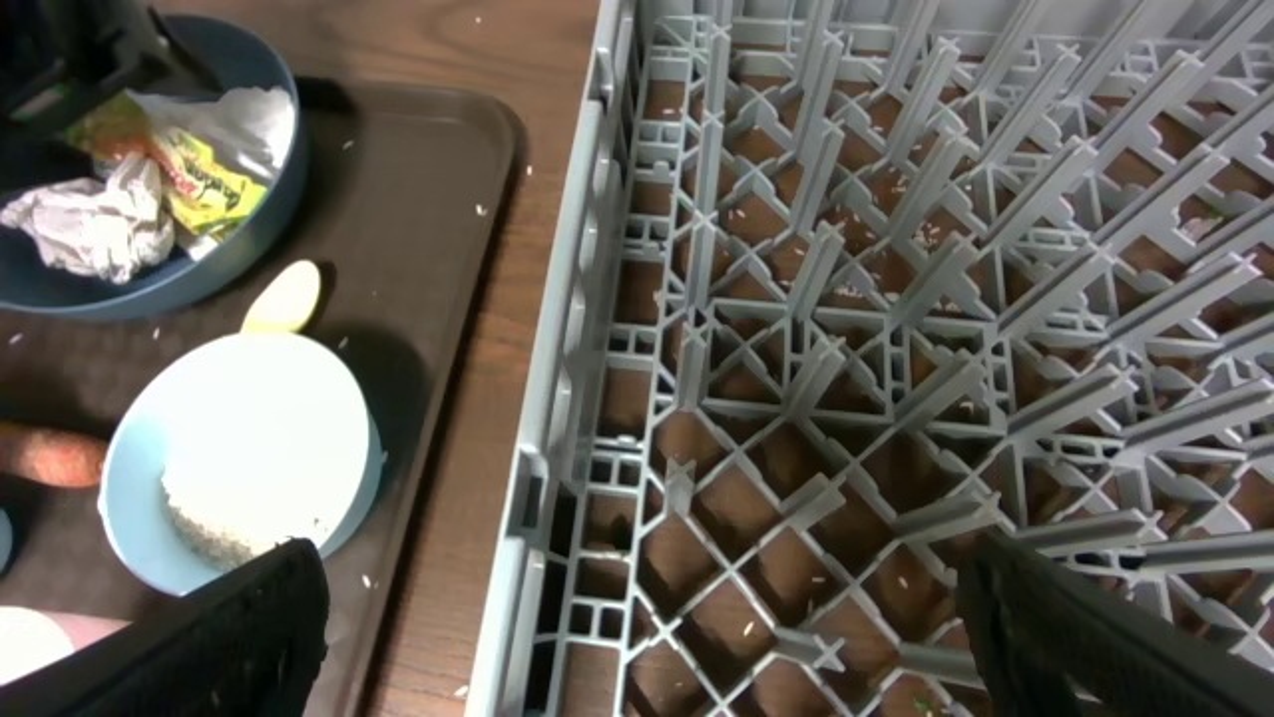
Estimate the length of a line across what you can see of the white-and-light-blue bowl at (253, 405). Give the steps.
True size ~ 12.1 cm
Edge pixels: (103, 492), (374, 420)
Size in the image = sqrt((374 - 103)**2 + (492 - 420)**2) = 280 px
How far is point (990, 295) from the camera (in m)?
0.332
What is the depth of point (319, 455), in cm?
32.1
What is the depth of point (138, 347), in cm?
35.7
